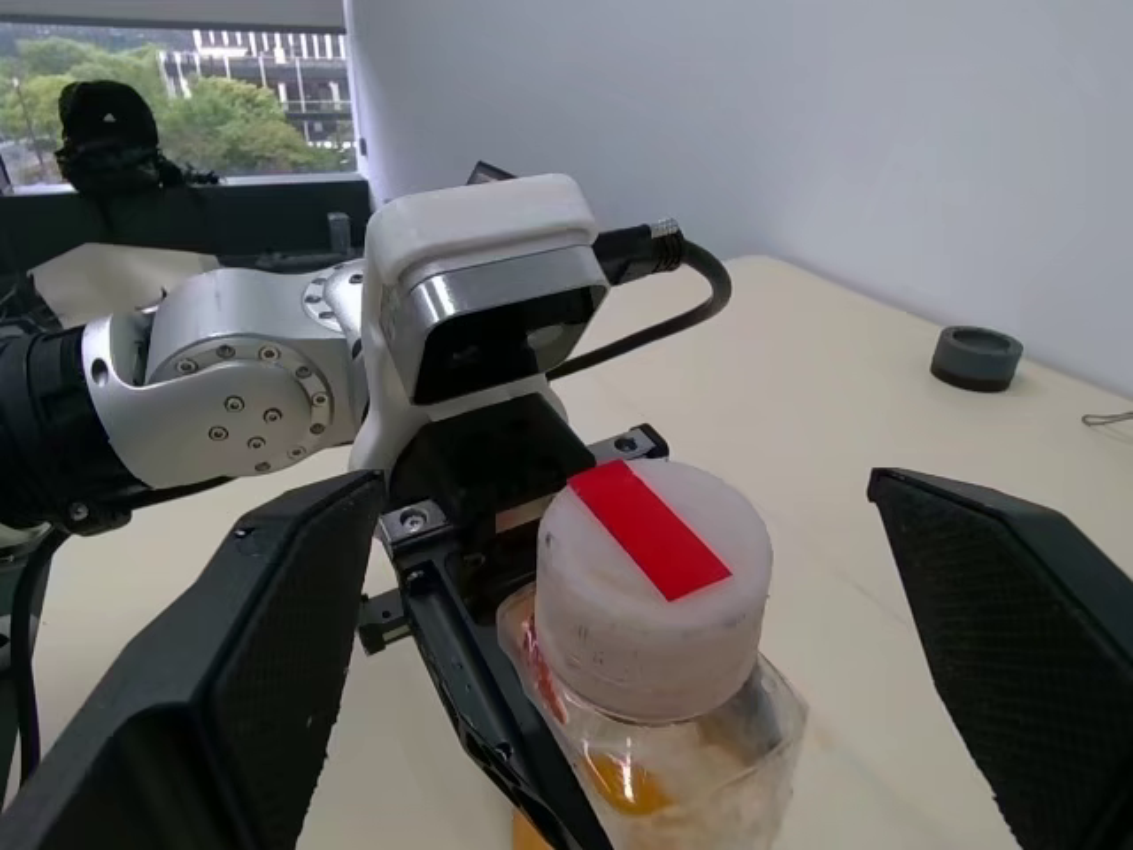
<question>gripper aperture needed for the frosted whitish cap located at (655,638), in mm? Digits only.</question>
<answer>37</answer>
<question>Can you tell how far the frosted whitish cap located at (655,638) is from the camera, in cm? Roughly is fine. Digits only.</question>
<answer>10</answer>
